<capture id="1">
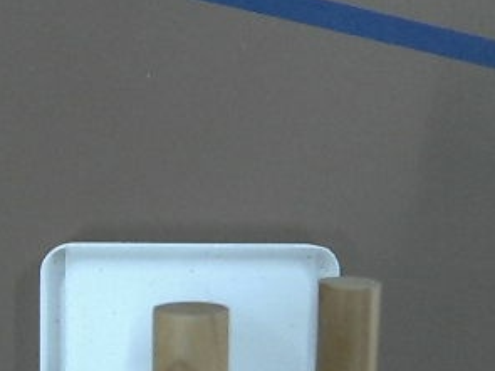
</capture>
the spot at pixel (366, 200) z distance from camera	30 cm
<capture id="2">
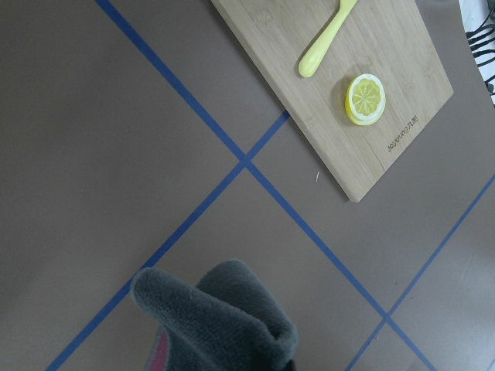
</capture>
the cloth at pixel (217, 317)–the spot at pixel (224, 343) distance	1 cm
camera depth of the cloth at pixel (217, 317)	14 cm
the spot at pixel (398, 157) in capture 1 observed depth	30 cm
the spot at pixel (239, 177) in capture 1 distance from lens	29 cm
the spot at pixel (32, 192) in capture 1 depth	27 cm
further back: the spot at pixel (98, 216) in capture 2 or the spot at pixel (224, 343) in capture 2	The spot at pixel (98, 216) in capture 2
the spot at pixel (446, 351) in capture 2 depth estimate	72 cm
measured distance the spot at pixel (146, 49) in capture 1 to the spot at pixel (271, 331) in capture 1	11 cm
